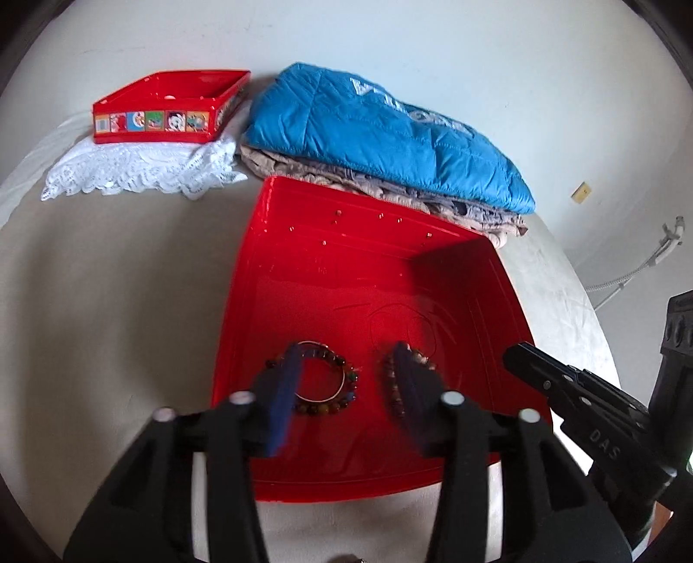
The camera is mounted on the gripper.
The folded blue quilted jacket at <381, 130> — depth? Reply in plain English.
From the lens, the folded blue quilted jacket at <381, 130> is about 29.2 centimeters away.
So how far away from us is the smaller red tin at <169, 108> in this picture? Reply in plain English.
The smaller red tin at <169, 108> appears at a camera distance of 23.2 centimeters.
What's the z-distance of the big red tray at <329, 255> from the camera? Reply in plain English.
In camera coordinates, the big red tray at <329, 255> has a depth of 26.8 centimeters.
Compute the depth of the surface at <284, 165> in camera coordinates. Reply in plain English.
The depth of the surface at <284, 165> is 31.1 centimeters.
